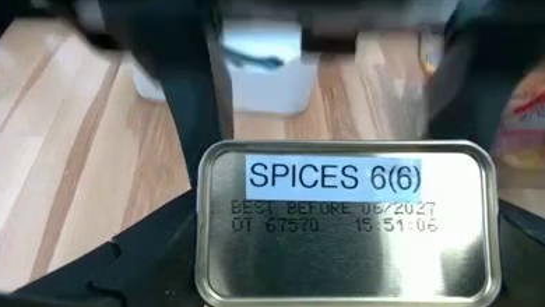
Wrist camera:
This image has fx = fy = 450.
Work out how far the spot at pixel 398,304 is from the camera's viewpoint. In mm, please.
86 mm.

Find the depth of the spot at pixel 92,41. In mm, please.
161 mm.

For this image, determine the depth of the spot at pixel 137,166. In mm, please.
406 mm.

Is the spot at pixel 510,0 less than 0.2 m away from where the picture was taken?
Yep.

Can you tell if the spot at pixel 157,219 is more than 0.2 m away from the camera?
Nope.

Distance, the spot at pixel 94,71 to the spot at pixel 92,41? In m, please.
0.364 m.

